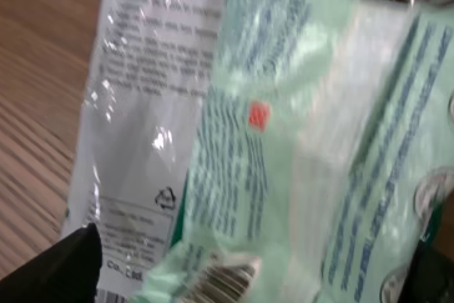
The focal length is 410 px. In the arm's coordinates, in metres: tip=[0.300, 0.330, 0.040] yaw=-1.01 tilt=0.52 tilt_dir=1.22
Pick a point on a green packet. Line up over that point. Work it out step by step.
Green packet: pixel (364, 94)
Spot straight below the gripper: (290, 196)
Offset right in the image: about 0.027 m
Offset up in the image: about 0.036 m
Image right, in the arm's axes = (cos(yaw), sin(yaw)) = (cos(-1.01), sin(-1.01)) = (0.532, -0.847)
Image up, in the arm's axes = (-sin(yaw), cos(yaw)) = (0.847, 0.532)
Move = offset right * image right + offset up * image up = 0.027 * (0.532, -0.847) + 0.036 * (0.847, 0.532) = (0.045, -0.004) m
Target = tip + move = (0.300, 0.330) + (0.045, -0.004) = (0.345, 0.326) m
Distance to move = sqrt(0.045^2 + (-0.004)^2) = 0.045 m
Lined up before moving (within 0.02 m)? 0.045 >= 0.02, so no
